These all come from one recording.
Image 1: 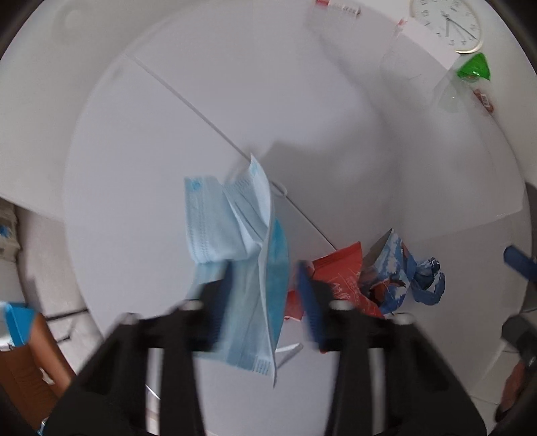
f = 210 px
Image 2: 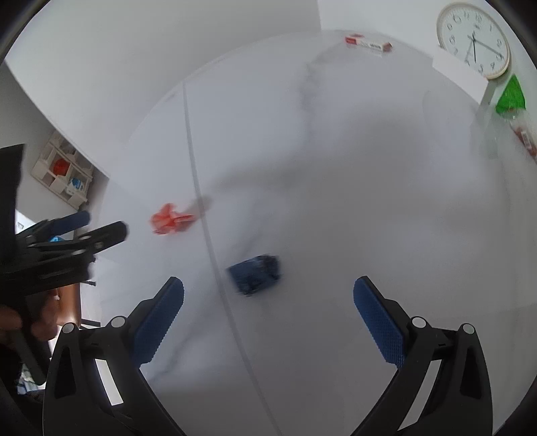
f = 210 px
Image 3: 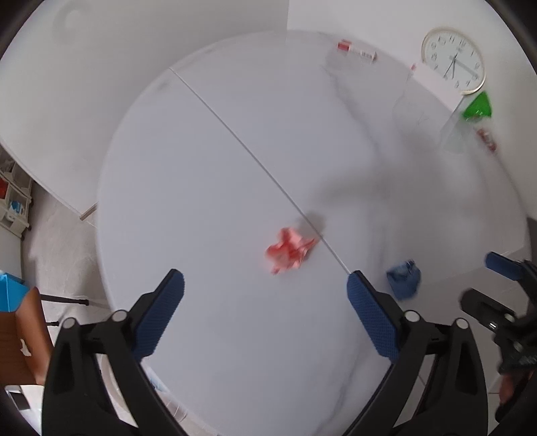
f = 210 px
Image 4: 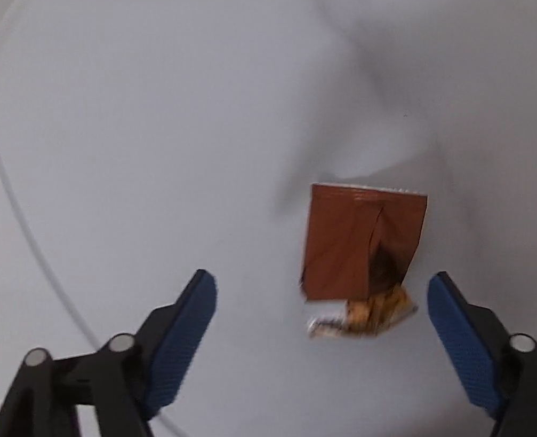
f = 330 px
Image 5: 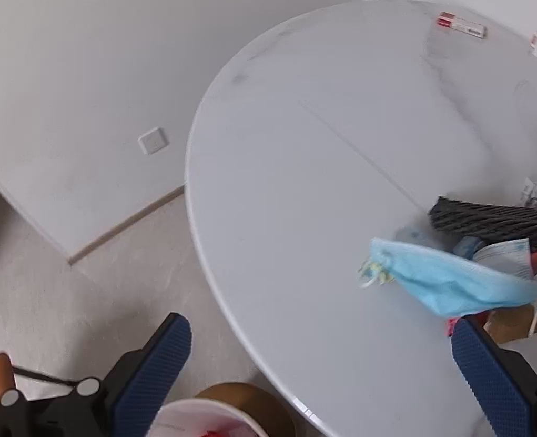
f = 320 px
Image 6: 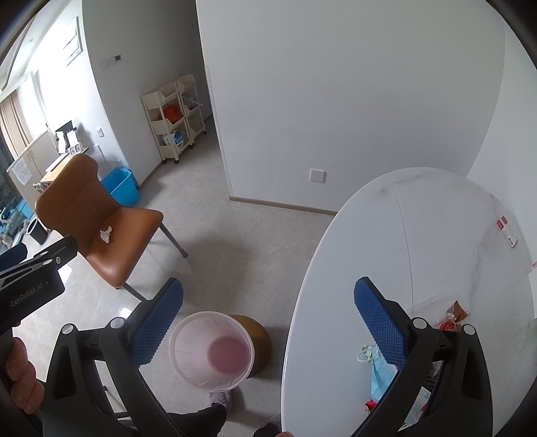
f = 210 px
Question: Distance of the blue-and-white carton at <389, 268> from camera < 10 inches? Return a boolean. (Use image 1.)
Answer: true

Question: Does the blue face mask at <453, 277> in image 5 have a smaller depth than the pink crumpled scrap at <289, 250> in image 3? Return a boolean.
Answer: false

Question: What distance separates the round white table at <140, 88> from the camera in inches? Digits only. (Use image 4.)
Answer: 7.0

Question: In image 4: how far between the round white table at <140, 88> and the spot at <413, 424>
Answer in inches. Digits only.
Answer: 9.2

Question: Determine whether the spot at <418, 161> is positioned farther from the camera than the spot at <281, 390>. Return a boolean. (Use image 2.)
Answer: true

